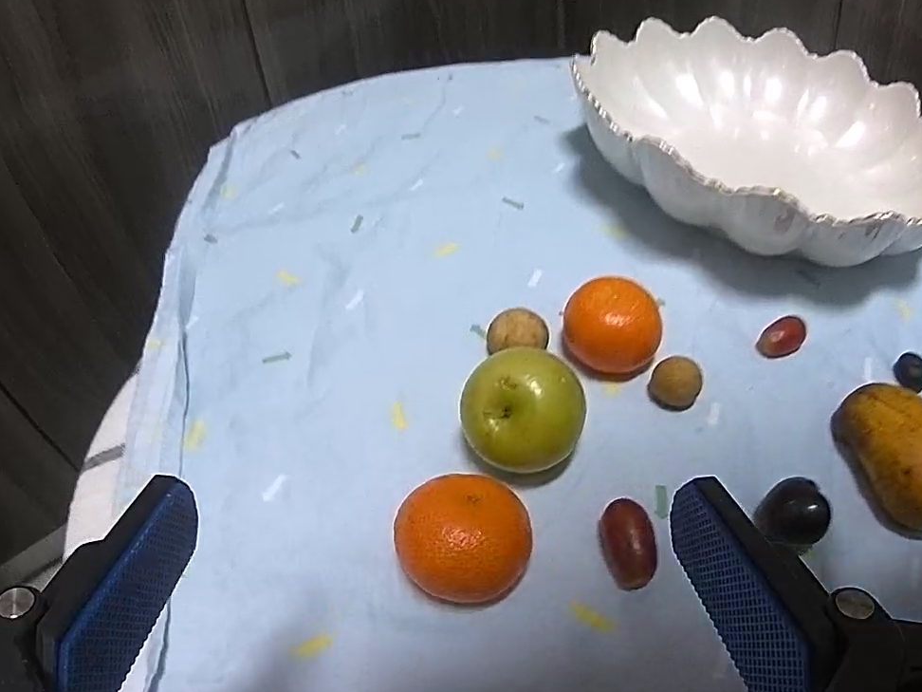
In this photo, which way must the red grape tomato seen at (629,541) travel vertically to reach the brown longan: up or down?
=> Up
If the robot picked up the green apple and carried it over to the red grape tomato seen at (629,541), would it move up or down in the image?
=> Down
Fingers open to 3 centimetres. Is the green apple narrow enough for them?
=> No
